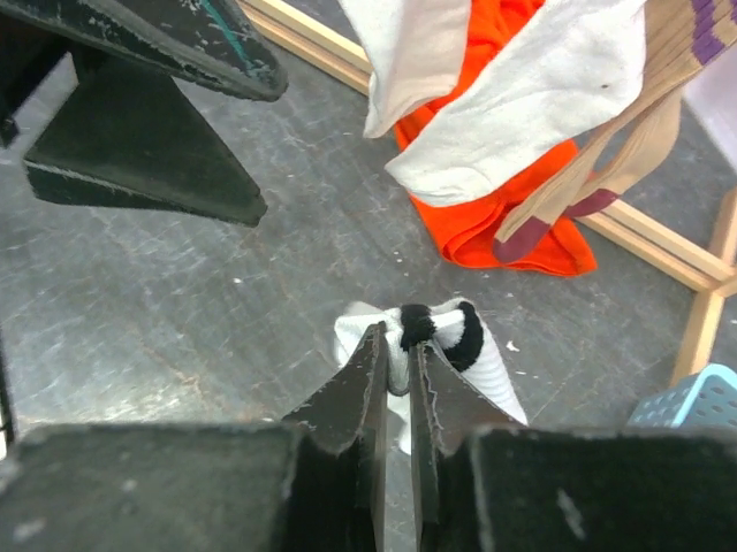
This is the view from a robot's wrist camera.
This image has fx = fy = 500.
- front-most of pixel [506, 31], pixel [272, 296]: pixel [272, 296]
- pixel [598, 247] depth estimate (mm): 458
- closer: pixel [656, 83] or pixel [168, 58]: pixel [168, 58]
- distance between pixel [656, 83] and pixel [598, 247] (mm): 245
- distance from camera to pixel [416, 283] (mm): 418
